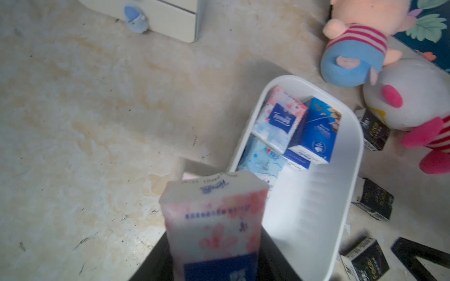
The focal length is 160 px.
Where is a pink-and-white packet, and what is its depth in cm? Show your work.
Position in the image: (214, 219)
Edge pixels: (165, 225), (261, 225)
Size in the image = 261 - 165 = 96 px
Actual size ≈ 4.1 cm
Depth = focal length * actual size / size in the image = 160 * 4.1 / 96 = 6.8 cm
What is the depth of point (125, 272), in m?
0.207
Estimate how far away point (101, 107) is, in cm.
22.5
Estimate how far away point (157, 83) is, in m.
0.243
